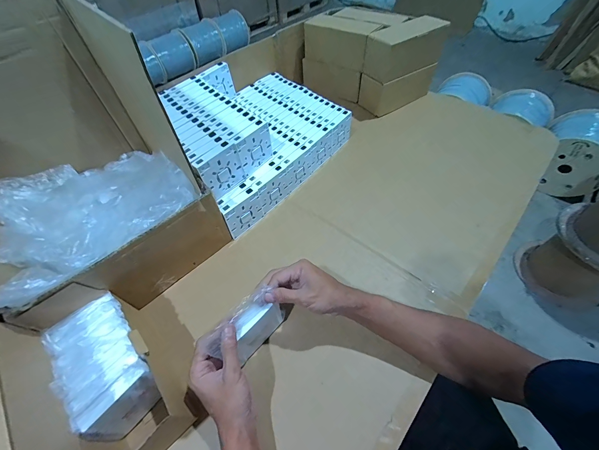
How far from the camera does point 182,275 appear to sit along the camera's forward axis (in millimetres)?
509

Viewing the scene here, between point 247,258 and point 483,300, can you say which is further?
point 483,300

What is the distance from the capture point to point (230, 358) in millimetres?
341

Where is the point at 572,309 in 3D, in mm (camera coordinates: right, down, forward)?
(1165, 359, 1134)

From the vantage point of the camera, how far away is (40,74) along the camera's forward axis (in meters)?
0.447

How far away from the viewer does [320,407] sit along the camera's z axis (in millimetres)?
401

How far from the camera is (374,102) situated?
79.9 cm

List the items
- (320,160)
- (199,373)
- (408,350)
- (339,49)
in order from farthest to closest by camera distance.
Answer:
(339,49) → (320,160) → (408,350) → (199,373)

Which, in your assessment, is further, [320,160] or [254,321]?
[320,160]

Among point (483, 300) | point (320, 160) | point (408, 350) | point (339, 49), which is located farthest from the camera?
point (483, 300)

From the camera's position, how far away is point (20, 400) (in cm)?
27.8

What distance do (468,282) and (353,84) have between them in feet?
2.131

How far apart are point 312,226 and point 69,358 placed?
0.436 metres

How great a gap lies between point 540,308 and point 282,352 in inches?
51.75

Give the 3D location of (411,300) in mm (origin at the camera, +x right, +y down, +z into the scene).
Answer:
(202, 137, 480)

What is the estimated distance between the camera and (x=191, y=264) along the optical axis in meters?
0.519

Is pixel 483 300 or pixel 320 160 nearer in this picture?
pixel 320 160

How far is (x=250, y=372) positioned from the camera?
41.9 centimetres

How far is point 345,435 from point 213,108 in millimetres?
629

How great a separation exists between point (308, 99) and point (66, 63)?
51.1 cm

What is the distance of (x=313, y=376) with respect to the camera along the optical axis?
1.381 feet

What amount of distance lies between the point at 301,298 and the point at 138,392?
0.813 feet

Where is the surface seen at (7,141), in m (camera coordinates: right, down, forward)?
(-0.502, -0.144, 0.456)
